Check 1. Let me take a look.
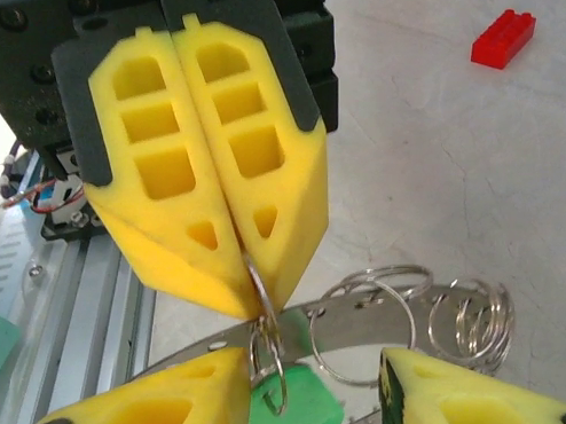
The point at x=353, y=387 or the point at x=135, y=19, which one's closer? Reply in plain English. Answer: the point at x=135, y=19
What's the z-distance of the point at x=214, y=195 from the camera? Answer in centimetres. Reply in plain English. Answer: Somewhere near 9.0 cm.
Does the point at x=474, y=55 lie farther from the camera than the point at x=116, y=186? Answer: Yep.
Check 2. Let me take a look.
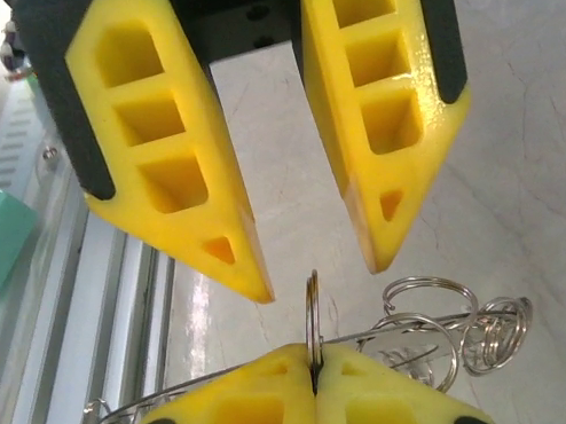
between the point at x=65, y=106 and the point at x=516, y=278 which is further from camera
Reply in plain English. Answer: It would be the point at x=516, y=278.
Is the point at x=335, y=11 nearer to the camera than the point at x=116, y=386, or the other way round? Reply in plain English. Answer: Should be the point at x=335, y=11.
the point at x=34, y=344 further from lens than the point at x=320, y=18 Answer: Yep.
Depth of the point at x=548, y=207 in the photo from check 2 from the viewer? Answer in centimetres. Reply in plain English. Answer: It's 25.1 cm away.
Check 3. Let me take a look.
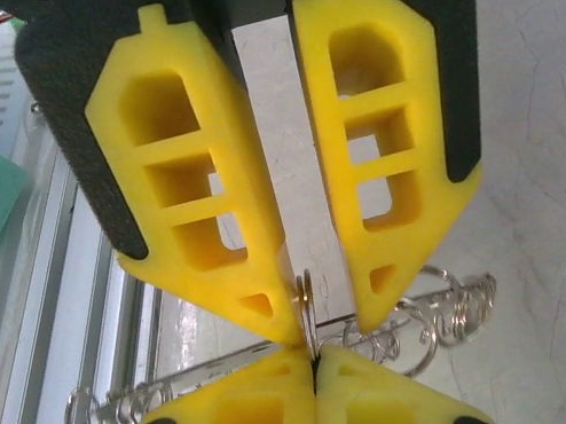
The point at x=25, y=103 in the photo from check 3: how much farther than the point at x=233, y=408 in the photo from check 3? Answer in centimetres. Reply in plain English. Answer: Depth difference is 24.4 cm.
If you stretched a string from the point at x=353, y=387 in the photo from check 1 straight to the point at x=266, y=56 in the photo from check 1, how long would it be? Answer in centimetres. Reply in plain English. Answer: It's about 20.4 cm.
